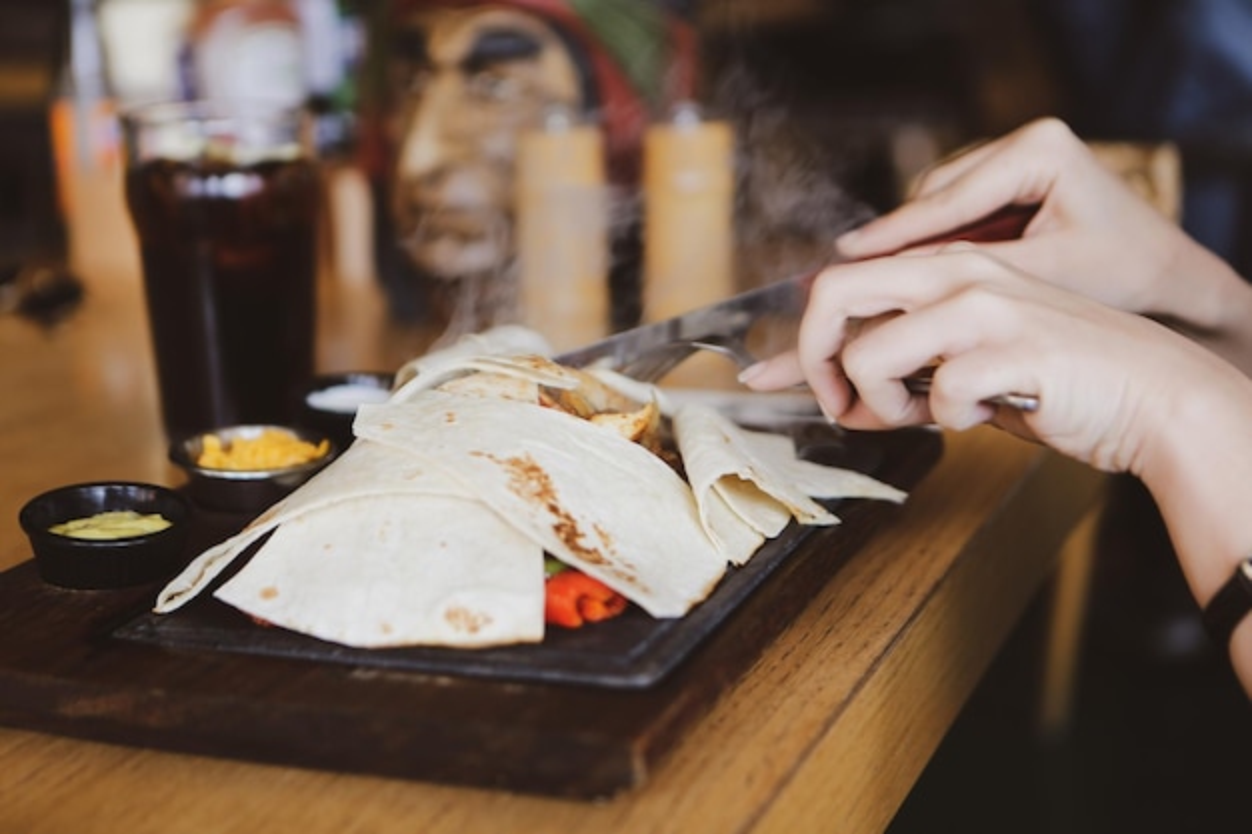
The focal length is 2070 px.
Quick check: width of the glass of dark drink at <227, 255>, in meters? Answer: That'd be about 0.073 meters.
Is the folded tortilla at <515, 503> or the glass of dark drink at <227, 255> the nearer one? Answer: That would be the folded tortilla.
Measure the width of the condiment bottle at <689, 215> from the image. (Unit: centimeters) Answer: Somewhere near 4.6 centimeters.
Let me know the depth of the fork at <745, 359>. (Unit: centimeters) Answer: The depth is 76.1 centimeters.
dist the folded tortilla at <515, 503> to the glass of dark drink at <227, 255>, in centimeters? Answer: It's about 30.0 centimeters.
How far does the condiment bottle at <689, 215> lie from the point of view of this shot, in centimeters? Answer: 107.8 centimeters or so.
